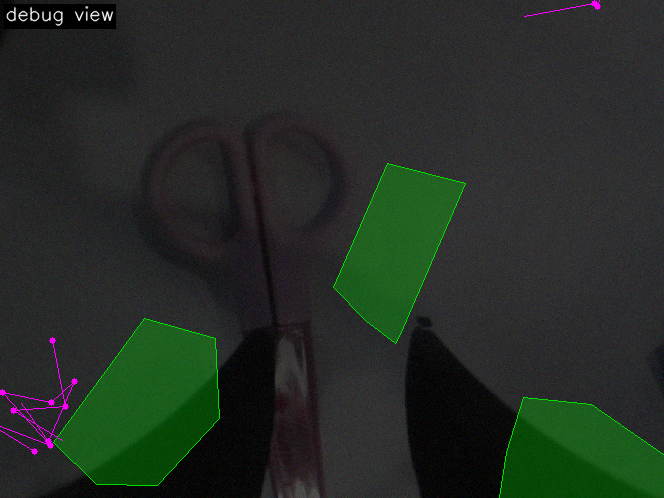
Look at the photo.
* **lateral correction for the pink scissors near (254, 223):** 23 mm to the left
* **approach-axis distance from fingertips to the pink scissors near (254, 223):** 27 mm
